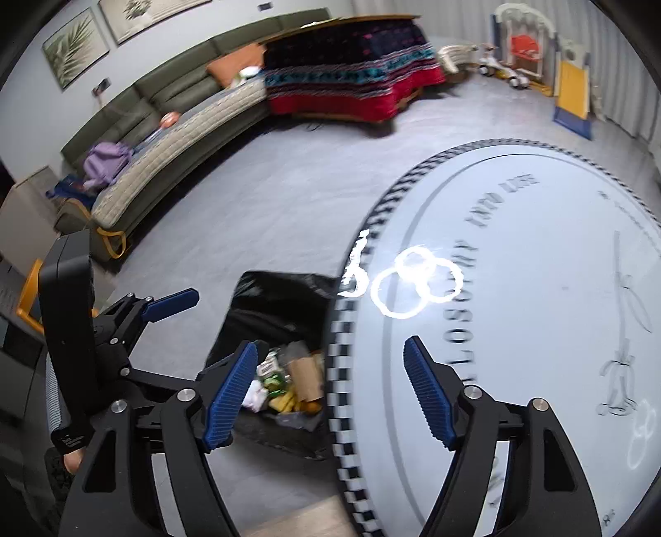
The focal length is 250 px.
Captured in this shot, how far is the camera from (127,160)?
1.061 metres

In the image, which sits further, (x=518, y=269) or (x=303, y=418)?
(x=303, y=418)

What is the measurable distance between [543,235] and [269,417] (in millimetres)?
643

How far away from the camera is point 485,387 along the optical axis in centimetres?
18.6

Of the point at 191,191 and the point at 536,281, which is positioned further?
the point at 191,191

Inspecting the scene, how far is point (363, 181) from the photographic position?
101.4cm

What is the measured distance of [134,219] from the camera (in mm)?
1182

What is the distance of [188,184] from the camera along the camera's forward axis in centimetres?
149.9

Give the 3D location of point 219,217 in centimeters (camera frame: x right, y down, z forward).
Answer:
(-55.1, -30.7, 115.6)

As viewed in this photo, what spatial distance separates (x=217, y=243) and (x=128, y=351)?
3.285 ft

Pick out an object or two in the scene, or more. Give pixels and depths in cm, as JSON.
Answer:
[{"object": "bin", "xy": [281, 305], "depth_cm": 62.0}, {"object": "green sofa", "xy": [173, 107], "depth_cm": 132.5}]

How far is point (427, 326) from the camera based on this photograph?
0.232 metres

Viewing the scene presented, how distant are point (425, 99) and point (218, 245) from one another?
5.505 ft

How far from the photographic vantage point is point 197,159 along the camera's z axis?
132.6cm

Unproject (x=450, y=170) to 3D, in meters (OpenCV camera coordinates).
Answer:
(0.188, -0.168, 0.338)

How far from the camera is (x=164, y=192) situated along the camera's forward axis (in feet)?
4.156

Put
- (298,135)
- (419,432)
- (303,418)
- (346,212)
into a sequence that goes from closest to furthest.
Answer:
(419,432) → (303,418) → (346,212) → (298,135)

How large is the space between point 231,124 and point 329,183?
90.6 cm
